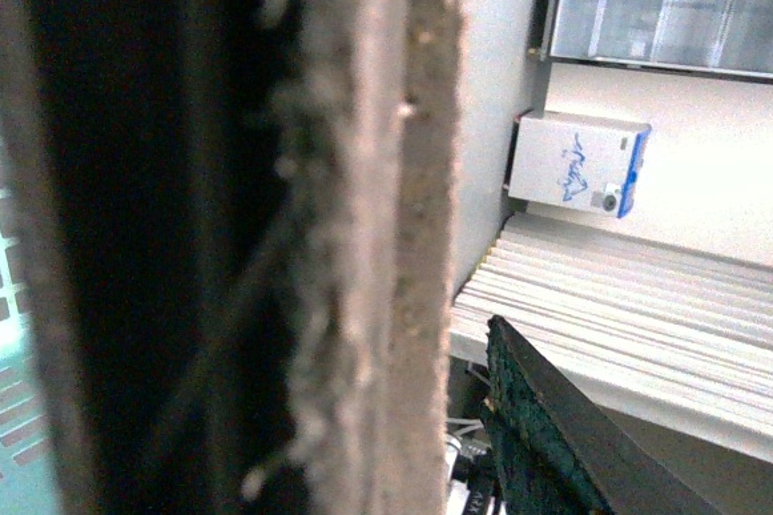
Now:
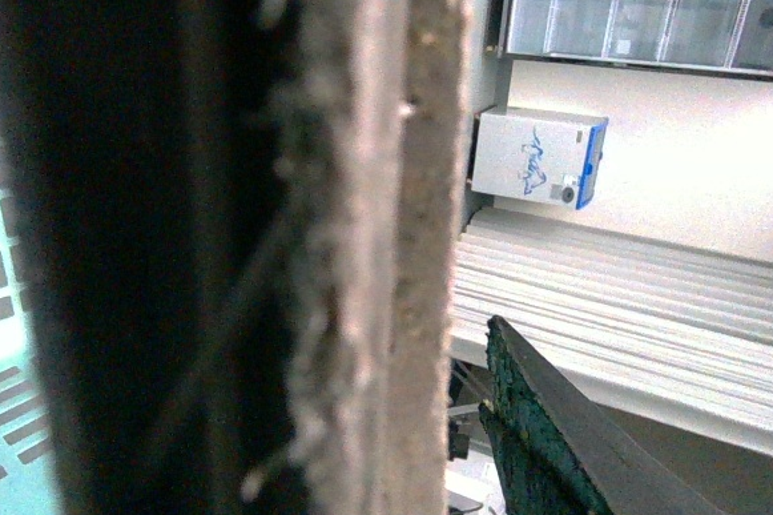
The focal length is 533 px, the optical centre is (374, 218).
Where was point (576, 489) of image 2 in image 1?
on the gripper
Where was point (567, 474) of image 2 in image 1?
on the gripper
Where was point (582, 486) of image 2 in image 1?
on the gripper
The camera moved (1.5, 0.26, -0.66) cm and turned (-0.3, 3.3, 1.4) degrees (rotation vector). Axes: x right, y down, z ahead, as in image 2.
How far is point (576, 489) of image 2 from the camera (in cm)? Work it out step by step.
Same point in image 1: it moves with the camera, so can't triangulate
Estimated depth ≈ 6.6 cm
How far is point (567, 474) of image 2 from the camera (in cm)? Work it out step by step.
Same point in image 1: it moves with the camera, so can't triangulate
Estimated depth ≈ 6.8 cm
